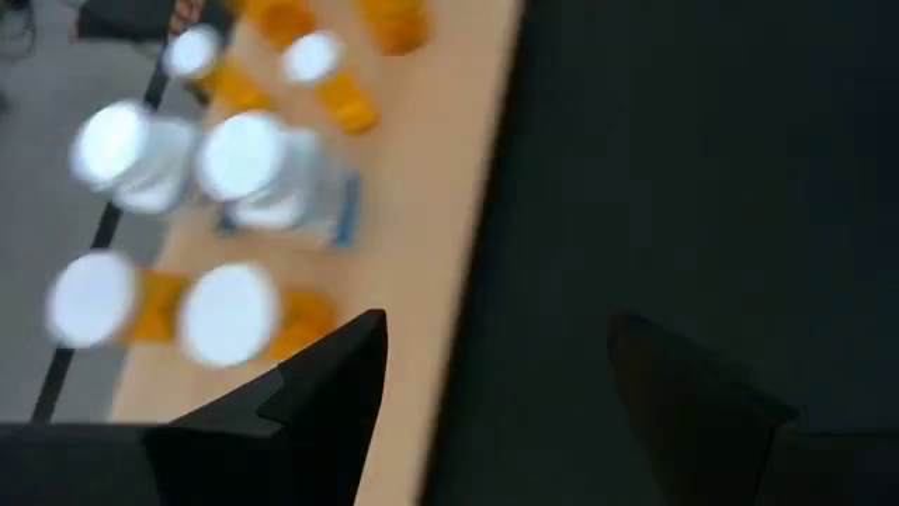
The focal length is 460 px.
1. If the arm adds an item to the left end of the row formed by the labelled white bottle at (132, 145) and the large white cap at (311, 61), which one does it go next to, the labelled white bottle at (132, 145) or the large white cap at (311, 61)?
The labelled white bottle.
2. The gripper is over the labelled white bottle at (132, 145) and must go to the large white cap at (311, 61). Which way across the image should it move, left or right?
Right.
